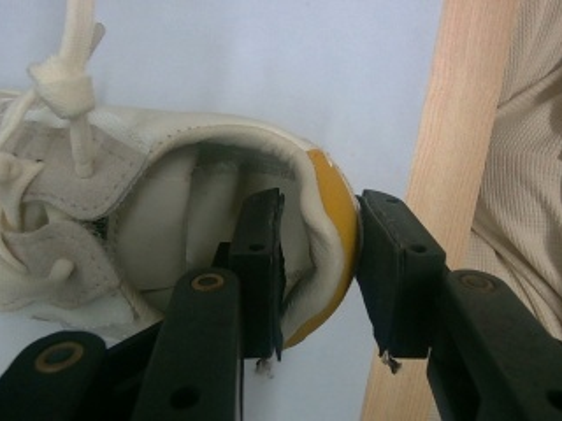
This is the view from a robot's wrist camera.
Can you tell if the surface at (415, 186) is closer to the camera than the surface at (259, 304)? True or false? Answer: False.
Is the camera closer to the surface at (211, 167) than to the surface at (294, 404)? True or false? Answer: True.
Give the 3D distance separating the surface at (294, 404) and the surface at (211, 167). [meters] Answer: Approximately 0.11 m.
